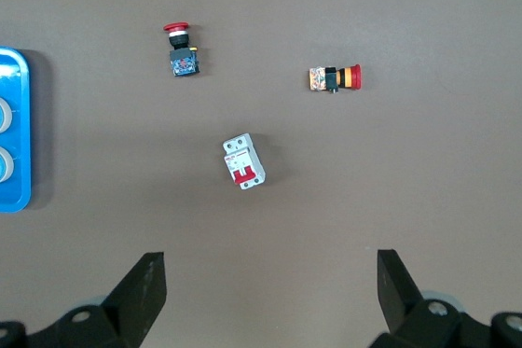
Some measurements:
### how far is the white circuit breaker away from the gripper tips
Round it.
0.36 m

